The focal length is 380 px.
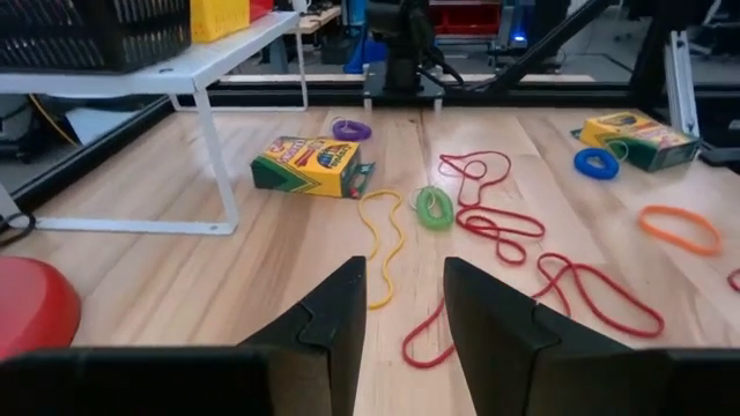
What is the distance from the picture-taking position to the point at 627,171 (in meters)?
0.41

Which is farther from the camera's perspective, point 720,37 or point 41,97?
point 720,37

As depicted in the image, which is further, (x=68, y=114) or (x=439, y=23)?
(x=439, y=23)

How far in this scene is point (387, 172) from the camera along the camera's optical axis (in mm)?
415

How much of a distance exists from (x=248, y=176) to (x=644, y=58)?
577mm

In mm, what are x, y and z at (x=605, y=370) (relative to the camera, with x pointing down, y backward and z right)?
(18, -43, 27)

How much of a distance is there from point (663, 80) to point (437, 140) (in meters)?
0.36

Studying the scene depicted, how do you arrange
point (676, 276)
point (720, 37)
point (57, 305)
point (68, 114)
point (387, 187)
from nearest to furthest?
point (57, 305), point (676, 276), point (387, 187), point (68, 114), point (720, 37)

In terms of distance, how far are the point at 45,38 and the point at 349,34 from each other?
76.72 inches

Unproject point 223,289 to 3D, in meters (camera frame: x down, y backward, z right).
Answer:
(0.058, -0.276, -0.110)

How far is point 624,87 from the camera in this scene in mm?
580

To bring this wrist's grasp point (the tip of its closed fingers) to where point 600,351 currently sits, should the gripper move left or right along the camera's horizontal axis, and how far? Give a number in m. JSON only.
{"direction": "right", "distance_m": 0.024}

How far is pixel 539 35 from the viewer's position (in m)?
3.27

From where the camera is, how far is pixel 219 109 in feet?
1.94

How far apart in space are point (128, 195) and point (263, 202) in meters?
0.14

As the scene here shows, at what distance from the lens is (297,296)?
0.882 ft

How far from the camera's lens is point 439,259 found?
0.30 meters

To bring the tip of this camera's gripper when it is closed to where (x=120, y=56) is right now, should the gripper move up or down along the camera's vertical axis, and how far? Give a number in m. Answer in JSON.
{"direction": "up", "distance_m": 0.120}

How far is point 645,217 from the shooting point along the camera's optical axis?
0.34 meters

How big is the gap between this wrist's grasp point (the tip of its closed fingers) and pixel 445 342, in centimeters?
14.5

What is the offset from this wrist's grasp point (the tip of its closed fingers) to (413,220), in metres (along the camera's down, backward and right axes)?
(-0.011, -0.232, 0.027)

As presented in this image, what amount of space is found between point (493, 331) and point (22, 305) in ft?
0.95

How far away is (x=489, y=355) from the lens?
7.4 cm

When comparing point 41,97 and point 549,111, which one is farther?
point 41,97

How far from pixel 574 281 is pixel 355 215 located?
18.7cm

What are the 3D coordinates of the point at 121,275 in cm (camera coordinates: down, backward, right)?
(5.0, -28.9, -19.5)

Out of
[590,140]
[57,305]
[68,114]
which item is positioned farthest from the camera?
[68,114]
